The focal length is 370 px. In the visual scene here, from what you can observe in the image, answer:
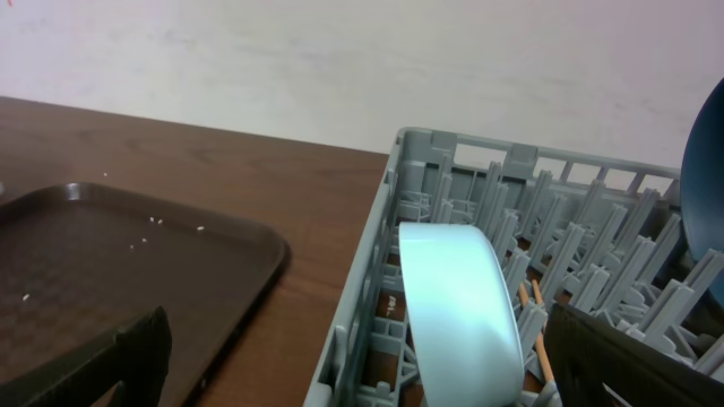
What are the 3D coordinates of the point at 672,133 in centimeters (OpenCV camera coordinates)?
(46.0, -9.9, 53.2)

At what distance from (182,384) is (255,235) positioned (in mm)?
170

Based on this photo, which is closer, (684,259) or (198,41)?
(684,259)

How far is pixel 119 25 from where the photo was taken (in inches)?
23.30

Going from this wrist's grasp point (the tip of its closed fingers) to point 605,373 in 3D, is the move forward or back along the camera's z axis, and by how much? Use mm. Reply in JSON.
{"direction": "back", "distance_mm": 19}

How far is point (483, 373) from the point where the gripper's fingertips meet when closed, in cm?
10.3

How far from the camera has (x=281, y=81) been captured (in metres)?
0.593

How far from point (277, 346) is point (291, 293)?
0.188 feet

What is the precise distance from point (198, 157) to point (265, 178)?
4.62 inches

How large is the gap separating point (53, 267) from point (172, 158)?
0.795ft

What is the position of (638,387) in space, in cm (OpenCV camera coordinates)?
(5.2, 3.4, 6.7)

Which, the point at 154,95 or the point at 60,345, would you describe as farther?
the point at 154,95

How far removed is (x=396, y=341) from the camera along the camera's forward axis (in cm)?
27.5

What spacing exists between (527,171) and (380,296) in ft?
0.790

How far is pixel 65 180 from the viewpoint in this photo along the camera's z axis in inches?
18.02

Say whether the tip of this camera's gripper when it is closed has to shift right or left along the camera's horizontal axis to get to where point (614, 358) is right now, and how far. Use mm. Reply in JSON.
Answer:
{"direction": "right", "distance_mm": 51}

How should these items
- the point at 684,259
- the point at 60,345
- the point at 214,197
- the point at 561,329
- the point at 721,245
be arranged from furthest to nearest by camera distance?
1. the point at 214,197
2. the point at 684,259
3. the point at 721,245
4. the point at 60,345
5. the point at 561,329

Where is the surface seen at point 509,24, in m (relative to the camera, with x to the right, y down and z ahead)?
(0.209, -0.246, 0.504)

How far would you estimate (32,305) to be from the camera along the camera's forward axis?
0.288 metres

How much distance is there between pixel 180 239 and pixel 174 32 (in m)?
0.388

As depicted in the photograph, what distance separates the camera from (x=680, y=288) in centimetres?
24.4

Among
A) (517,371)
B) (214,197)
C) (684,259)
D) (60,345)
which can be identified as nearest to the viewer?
(517,371)

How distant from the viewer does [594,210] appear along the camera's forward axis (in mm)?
419

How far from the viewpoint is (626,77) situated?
0.510m

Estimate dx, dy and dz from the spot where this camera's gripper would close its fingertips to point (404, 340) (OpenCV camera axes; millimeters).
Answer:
(34, 68, 176)

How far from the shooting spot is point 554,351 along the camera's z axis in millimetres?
93

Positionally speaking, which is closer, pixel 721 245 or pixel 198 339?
pixel 198 339
